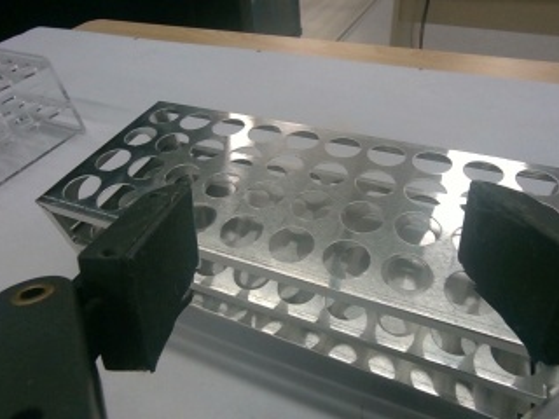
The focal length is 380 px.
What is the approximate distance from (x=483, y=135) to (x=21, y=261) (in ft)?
1.20

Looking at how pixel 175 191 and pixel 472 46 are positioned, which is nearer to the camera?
pixel 175 191

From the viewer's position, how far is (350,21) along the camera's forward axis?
2.44 m

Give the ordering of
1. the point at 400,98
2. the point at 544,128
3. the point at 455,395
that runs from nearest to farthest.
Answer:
the point at 455,395 < the point at 544,128 < the point at 400,98

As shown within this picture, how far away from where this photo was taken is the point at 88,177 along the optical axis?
0.20m

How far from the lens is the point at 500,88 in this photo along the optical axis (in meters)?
0.37

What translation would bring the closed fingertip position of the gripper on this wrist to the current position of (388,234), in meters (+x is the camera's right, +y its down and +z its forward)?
(0.029, 0.004, 0.041)

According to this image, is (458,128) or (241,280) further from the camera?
(458,128)

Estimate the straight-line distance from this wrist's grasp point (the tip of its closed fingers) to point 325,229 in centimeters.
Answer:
4.8

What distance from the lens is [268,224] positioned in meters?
0.17

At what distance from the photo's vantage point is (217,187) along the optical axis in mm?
189

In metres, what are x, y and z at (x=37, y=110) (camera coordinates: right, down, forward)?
(-0.209, -0.086, 0.340)

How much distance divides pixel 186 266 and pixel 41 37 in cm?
66.5

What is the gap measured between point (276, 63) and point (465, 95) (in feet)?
0.71

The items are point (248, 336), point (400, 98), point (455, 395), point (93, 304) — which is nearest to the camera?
point (93, 304)

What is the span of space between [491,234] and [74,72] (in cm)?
53.6

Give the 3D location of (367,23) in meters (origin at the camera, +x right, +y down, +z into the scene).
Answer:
(0.570, -1.197, 2.405)

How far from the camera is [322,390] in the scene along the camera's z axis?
0.19m

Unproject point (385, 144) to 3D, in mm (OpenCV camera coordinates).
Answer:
(57, -35, 200)

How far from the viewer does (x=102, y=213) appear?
7.30 inches

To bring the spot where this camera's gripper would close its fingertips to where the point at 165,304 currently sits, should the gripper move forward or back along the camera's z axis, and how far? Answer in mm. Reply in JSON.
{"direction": "back", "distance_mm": 31}

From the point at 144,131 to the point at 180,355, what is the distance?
13.3 cm

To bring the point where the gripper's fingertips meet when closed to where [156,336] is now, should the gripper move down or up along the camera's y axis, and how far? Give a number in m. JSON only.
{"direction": "down", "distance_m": 0.019}

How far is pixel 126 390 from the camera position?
196 mm

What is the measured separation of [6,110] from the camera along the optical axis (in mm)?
318

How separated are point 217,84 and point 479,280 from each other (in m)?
0.39

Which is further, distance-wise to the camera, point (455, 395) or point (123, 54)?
point (123, 54)
